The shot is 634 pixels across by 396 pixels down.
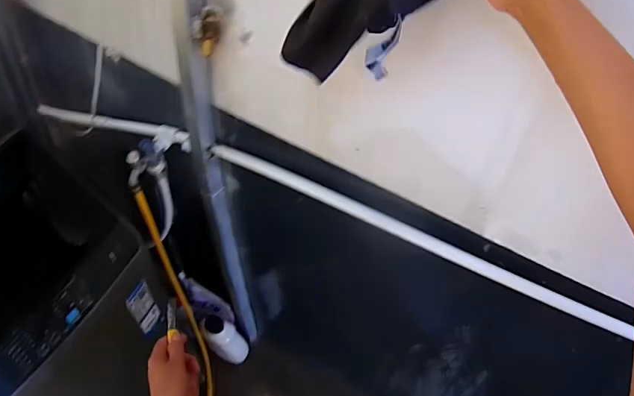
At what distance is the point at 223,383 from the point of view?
7.307ft

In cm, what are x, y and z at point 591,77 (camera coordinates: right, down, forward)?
(20.2, -8.8, 28.7)

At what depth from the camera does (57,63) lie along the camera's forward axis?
109.0cm

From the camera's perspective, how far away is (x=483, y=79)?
0.492 m

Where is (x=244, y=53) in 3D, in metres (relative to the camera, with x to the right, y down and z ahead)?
(-0.118, -0.224, 0.691)

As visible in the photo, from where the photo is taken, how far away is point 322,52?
1.514ft

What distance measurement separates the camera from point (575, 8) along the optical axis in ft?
0.892

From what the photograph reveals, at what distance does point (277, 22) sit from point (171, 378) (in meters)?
0.495

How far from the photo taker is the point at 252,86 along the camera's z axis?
0.730 metres

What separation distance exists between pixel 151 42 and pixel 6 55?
566 millimetres

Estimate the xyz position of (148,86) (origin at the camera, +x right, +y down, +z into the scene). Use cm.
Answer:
(-37.5, -23.6, 94.2)

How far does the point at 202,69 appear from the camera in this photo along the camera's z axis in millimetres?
739

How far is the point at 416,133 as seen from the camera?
60.5 cm

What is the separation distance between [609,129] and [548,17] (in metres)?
0.098

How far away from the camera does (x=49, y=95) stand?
1.219 metres
